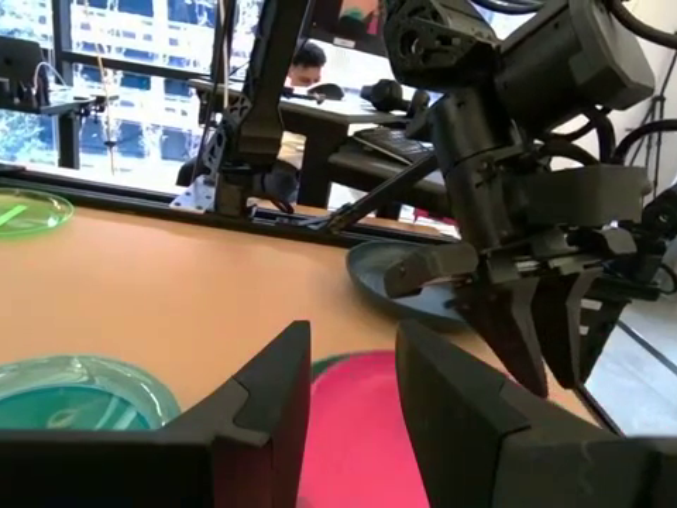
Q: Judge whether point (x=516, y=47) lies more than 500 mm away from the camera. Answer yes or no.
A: no
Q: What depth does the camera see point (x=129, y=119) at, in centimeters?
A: 237.9 cm
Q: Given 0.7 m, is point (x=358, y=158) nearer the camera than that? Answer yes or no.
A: no
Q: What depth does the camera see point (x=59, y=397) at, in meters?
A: 0.287 m
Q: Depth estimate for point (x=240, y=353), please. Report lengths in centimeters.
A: 38.6 cm
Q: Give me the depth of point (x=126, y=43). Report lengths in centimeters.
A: 234.2 cm
